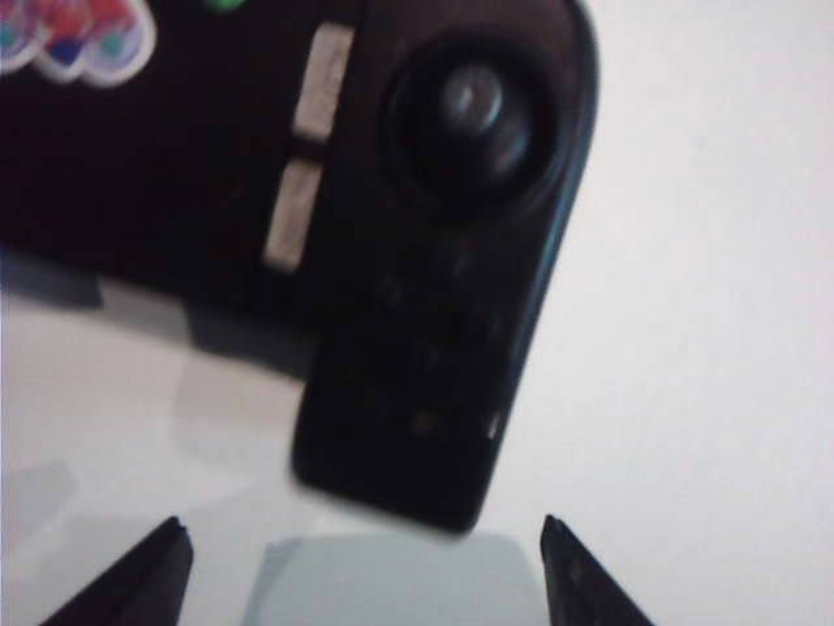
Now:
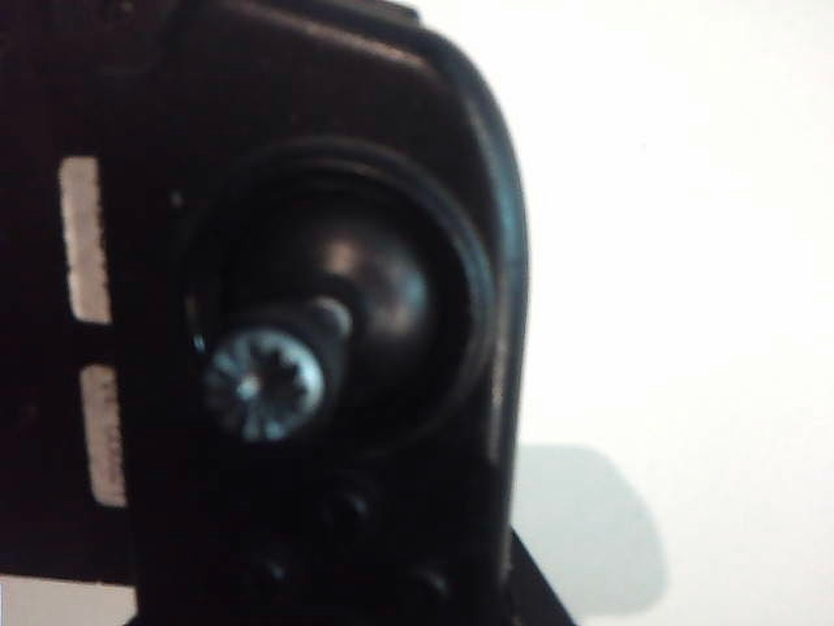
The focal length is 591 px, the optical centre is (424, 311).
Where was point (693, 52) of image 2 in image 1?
[740, 78]
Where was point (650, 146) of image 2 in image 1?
[701, 136]
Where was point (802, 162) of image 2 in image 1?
[799, 164]
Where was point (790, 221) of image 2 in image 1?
[786, 204]
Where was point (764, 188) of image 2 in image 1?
[772, 178]
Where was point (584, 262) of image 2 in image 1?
[639, 211]
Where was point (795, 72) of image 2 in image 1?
[804, 103]
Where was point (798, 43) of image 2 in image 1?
[808, 84]
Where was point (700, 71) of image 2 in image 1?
[742, 90]
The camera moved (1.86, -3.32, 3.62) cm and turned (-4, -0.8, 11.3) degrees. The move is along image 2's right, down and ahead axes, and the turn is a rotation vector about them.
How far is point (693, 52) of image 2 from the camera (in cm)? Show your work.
Match in image 1: (740, 78)
Lens distortion: small
Corrected for the turn = (740, 78) rotated by (4, 0.8, -11.3) degrees = (704, -34)
Parallax in y = -34 - 52 = -86 px
Pixels from centre = -34 - 311 = -345 px
Depth = (focal length * move down - pixels from centre * move ahead) / parallax = (591 * (-3.32) - (-345) * 3.62) / (-86) = (-1962.12 - (-1248.9)) / (-86) = -713.22 / (-86) = 8.3 cm
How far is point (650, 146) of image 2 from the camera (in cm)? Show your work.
Match in image 1: (701, 136)
Lens distortion: small
Corrected for the turn = (701, 136) rotated by (4, 0.8, -11.3) degrees = (673, 35)
Parallax in y = 35 - 146 = -111 px
Pixels from centre = 35 - 311 = -276 px
Depth = (focal length * move down - pixels from centre * move ahead) / parallax = (591 * (-3.32) - (-276) * 3.62) / (-111) = (-1962.12 - (-999.12)) / (-111) = -963 / (-111) = 8.7 cm
